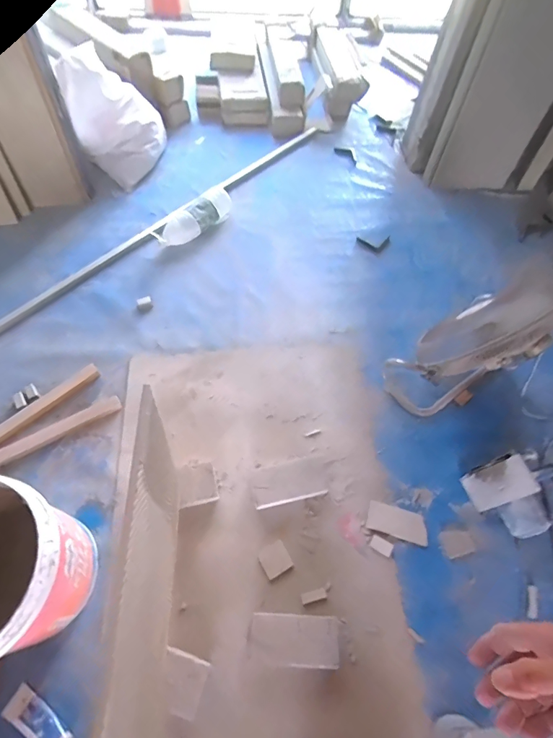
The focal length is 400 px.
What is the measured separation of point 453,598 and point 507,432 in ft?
1.566

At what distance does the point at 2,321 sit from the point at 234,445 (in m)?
0.813

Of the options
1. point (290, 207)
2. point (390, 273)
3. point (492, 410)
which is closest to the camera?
point (492, 410)

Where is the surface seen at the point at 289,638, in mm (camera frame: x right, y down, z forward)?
(28, 590, 882)

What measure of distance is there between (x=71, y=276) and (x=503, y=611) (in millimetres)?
1513

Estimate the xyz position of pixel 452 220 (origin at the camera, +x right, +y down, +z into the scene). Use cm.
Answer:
(61.0, -51.5, 139.9)

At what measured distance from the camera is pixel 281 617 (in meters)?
0.908

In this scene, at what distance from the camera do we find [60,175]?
1395 mm

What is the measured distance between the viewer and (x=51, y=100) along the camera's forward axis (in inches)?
48.87

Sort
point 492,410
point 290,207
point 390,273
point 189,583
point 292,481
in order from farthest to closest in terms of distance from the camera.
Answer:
1. point 290,207
2. point 390,273
3. point 492,410
4. point 292,481
5. point 189,583

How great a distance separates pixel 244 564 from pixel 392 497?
1.366 ft

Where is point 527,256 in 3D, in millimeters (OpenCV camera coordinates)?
(897, -401, 1442)

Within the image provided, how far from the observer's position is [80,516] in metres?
1.005

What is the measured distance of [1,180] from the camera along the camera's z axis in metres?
1.356

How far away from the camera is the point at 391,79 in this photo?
6.004 ft

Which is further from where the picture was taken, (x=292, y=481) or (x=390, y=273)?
(x=390, y=273)

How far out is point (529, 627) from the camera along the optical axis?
0.360 m

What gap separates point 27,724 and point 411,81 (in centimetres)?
245.7

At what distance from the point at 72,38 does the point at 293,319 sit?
162.5 cm

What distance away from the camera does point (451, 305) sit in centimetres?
140.5

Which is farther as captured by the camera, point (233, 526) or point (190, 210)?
point (190, 210)

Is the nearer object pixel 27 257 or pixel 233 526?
pixel 233 526

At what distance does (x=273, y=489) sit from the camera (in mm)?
1030
